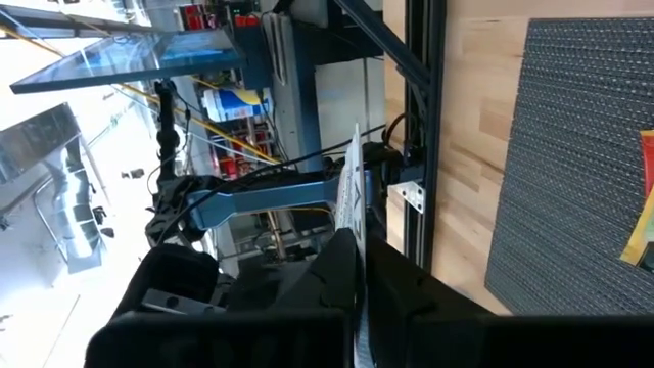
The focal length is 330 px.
Does the gap between the lens and point x=341, y=54 exceed 40 centimetres?
Answer: Yes
From this vantage point, how far off is point x=268, y=320? Answer in cm. Roughly is fine. Don't use digits.
Answer: Four centimetres
Distance from camera: which is greater, point x=81, y=280 or point x=622, y=220?
Answer: Point x=81, y=280
